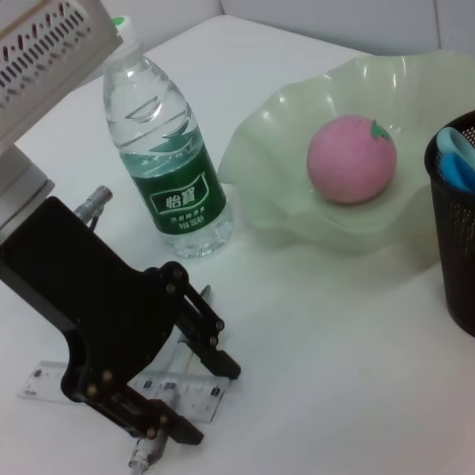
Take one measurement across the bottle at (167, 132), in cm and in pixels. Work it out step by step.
Physical size ≈ 5.7 cm
Edge pixels: (120, 155), (195, 120)
Size in the image = sqrt((195 - 120)^2 + (155 - 120)^2) = 83 px
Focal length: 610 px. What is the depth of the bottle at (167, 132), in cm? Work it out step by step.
Depth = focal length * physical size / size in the image = 610 * 5.7 / 83 = 41.9 cm
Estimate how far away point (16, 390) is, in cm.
42.0
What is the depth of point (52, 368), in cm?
42.5
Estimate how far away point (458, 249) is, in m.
0.308
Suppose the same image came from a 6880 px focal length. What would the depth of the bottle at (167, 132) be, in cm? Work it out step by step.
Depth = focal length * physical size / size in the image = 6880 * 5.7 / 83 = 472.5 cm
